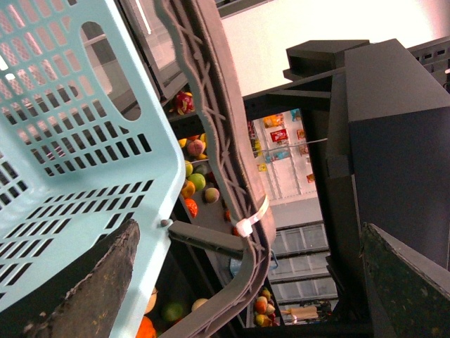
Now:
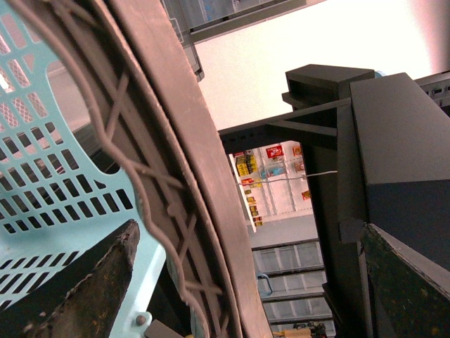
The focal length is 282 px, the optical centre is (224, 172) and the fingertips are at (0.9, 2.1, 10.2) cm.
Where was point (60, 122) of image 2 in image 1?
[91, 74]
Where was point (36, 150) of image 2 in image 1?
[71, 100]
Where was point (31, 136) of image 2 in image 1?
[68, 88]
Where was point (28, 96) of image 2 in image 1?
[65, 53]
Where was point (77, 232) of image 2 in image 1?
[105, 174]
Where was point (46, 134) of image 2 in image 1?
[79, 87]
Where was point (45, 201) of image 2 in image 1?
[78, 146]
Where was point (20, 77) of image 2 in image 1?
[58, 37]
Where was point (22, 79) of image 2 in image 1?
[60, 38]
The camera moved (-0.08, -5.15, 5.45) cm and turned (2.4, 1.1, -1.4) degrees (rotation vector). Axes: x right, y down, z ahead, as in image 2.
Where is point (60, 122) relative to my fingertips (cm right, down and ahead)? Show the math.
In image 1: (91, 74)
Lens distortion: small
Without the rotation = (91, 74) rotated by (-2.4, -1.1, 1.4) degrees = (89, 83)
Shift in y = 83 - 122 = -39 px
Pixels from centre = 83 - 172 = -89 px
Depth = (focal length * move down - pixels from centre * move ahead) / shift = (282 * (-5.15) - (-89) * 5.45) / (-39) = (-1452.3 - (-485.05)) / (-39) = -967.25 / (-39) = 24.8 cm
Right of the camera = (x - centre x) * depth / focal length = (60 - 224) * 24.8 / 282 = -14.4 cm
Down from the camera = (y - centre y) * depth / focal length = (122 - 172) * 24.8 / 282 = -4.4 cm
Offset = (right, down, depth) - fingertips = (-14.4, -4.4, 24.8) - (0.9, 2.1, 10.2) = (-15.3, -6.5, 14.6) cm
If I closed now, would that point be between the fingertips? no
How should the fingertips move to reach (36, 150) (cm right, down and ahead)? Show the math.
In image 1: (71, 100)
Lens distortion: small
Without the rotation = (71, 100) rotated by (-2.4, -1.1, 1.4) degrees = (67, 108)
Shift in y = 108 - 150 = -42 px
Pixels from centre = 108 - 172 = -64 px
Depth = (focal length * move down - pixels from centre * move ahead) / shift = (282 * (-5.15) - (-64) * 5.45) / (-42) = (-1452.3 - (-348.8)) / (-42) = -1103.5 / (-42) = 26.3 cm
Right of the camera: about -17.9 cm
Down from the camera: about -2.1 cm
Offset = (right, down, depth) - fingertips = (-17.9, -2.1, 26.3) - (0.9, 2.1, 10.2) = (-18.8, -4.2, 16.1) cm
If I closed now, would that point be between the fingertips? no
